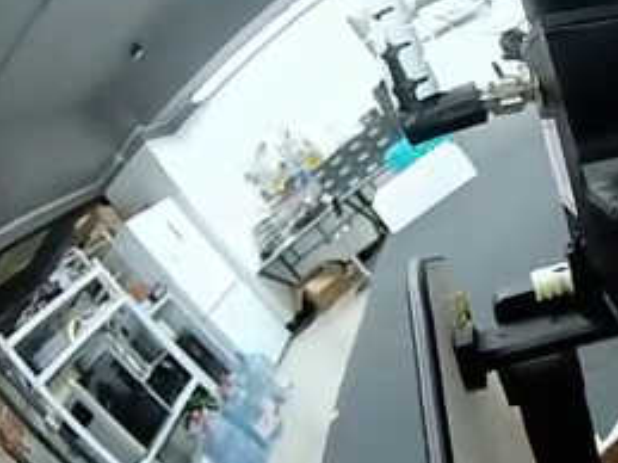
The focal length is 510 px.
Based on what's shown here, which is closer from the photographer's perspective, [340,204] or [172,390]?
[172,390]

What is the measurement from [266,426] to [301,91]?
11.960 feet

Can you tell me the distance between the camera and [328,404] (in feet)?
10.279

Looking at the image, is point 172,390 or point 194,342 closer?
point 172,390

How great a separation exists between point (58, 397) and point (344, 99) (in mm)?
4027

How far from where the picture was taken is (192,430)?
3401 millimetres

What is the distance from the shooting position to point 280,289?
5685 millimetres

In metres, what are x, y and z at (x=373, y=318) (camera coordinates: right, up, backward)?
(0.123, -0.167, -0.954)

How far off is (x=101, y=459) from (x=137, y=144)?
12.108 feet

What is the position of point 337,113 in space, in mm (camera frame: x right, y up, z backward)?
(250, 1309, -5567)

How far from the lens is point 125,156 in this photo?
5730mm

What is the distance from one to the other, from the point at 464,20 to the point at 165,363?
3.455 metres

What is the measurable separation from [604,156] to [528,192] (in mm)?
913

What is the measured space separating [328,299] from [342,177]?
4.307 ft

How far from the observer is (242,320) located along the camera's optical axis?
5.075 metres

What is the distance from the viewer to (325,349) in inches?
164.24

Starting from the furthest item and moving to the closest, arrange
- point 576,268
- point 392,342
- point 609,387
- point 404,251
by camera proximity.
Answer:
1. point 404,251
2. point 392,342
3. point 609,387
4. point 576,268

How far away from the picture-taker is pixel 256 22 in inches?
207.94

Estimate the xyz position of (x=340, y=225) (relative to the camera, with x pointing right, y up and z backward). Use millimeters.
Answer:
(329, 60, -5429)

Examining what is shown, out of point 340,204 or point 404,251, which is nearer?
point 404,251

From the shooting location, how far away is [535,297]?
13.4 cm

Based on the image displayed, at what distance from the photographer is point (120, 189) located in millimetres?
5760

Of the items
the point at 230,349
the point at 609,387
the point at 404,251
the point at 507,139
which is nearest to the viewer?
the point at 609,387
